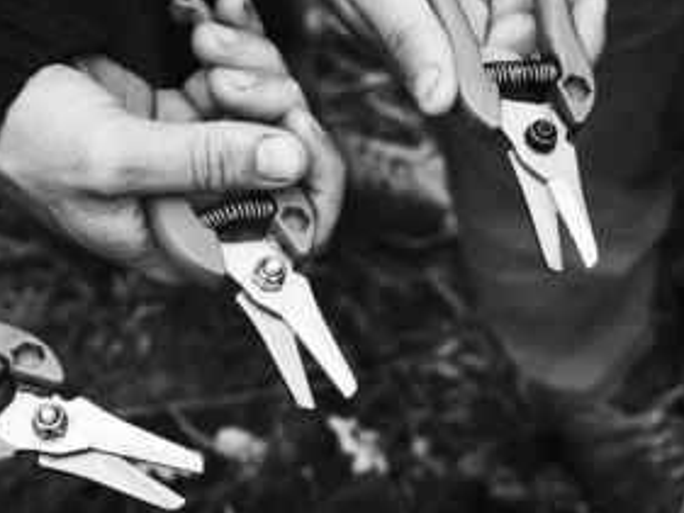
How long is the curved blade near 115,477, measured along its longest visible side? Answer in millimetres. Format: JSON
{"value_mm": 50}
What's the straight distance from the pruning shears near 534,83 over to the curved blade near 115,477? Answer in millimetres. Format: JSON
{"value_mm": 202}
